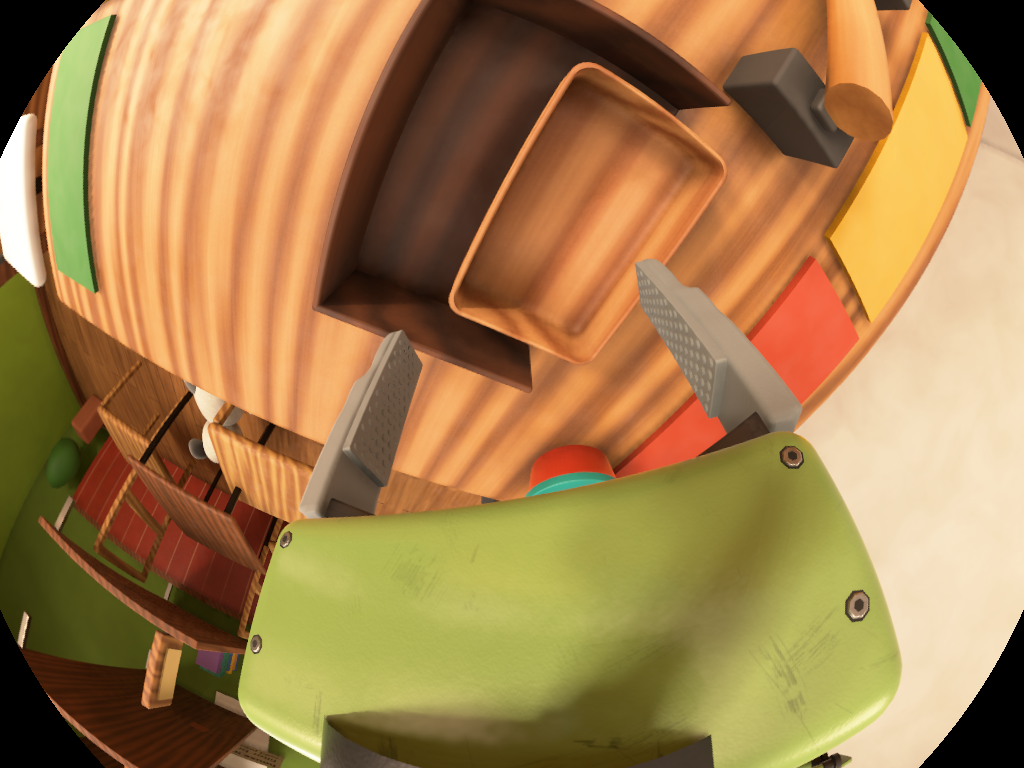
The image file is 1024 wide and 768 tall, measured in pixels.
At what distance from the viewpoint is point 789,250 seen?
18.9 centimetres

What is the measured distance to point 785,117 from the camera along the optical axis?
101 millimetres

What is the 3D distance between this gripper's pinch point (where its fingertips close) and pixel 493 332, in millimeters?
87

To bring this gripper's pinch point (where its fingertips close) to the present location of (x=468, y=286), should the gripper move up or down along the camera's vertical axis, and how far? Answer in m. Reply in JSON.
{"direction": "up", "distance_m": 0.032}

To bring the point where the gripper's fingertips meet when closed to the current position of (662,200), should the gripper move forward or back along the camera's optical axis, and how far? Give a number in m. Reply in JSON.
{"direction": "forward", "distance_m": 0.027}

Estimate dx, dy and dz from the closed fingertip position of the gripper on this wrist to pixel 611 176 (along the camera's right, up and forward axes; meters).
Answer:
(0.054, 0.090, 0.020)

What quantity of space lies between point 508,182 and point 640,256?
9.4 centimetres

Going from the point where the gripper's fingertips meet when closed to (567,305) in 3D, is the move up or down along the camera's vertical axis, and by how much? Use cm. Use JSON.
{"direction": "up", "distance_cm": 2.3}

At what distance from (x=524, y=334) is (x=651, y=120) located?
14.5cm

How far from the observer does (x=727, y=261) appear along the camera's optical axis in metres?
0.202

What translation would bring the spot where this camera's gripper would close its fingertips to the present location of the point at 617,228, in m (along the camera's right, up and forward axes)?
(0.061, 0.065, 0.041)

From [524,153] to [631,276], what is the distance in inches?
3.85

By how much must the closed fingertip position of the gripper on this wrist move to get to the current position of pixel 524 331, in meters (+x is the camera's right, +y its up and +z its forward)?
(0.004, 0.002, 0.056)

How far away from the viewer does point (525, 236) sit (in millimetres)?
189

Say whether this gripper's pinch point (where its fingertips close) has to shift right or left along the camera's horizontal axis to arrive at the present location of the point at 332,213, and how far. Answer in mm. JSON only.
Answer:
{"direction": "left", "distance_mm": 89}

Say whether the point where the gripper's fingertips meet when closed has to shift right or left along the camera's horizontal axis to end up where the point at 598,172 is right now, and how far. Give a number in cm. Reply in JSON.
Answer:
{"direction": "right", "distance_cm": 4.6}

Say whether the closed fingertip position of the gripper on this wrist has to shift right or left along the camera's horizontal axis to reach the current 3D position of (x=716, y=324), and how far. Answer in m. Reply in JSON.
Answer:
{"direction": "right", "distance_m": 0.053}

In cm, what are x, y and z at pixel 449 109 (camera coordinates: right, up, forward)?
(-3.5, 15.3, 14.2)

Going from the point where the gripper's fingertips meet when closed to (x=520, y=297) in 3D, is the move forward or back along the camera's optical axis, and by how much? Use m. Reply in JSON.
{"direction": "forward", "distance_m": 0.073}

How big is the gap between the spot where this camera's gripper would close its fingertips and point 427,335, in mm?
71
